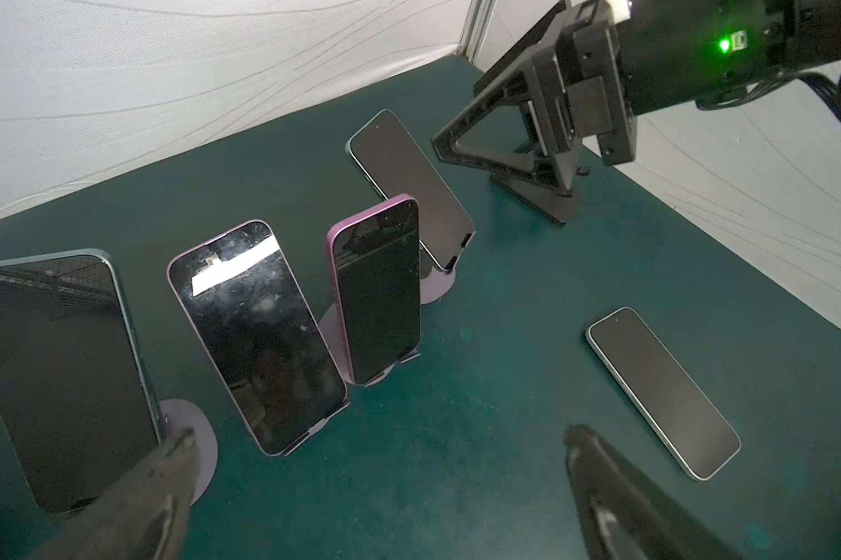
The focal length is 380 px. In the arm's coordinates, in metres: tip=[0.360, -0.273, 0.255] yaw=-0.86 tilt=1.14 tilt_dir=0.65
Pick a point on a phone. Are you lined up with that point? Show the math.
Phone: pixel (683, 416)
Going straight down, the gripper lands at: (336, 523)
Gap right in the image ~ 0.327 m
Gap up in the image ~ 0.076 m
Image right, in the arm's axes = (cos(yaw), sin(yaw)) = (cos(-0.86), sin(-0.86)) = (0.652, -0.758)
Image up, in the arm's axes = (-sin(yaw), cos(yaw)) = (0.758, 0.652)
Move = gap right * image right + gap up * image up = 0.327 * (0.652, -0.758) + 0.076 * (0.758, 0.652) = (0.271, -0.198) m
Target = tip + move = (0.360, -0.273) + (0.271, -0.198) = (0.631, -0.471) m
Length of the move = sqrt(0.271**2 + (-0.198)**2) = 0.336 m
Lined up (within 0.02 m)? 0.336 >= 0.02, so no
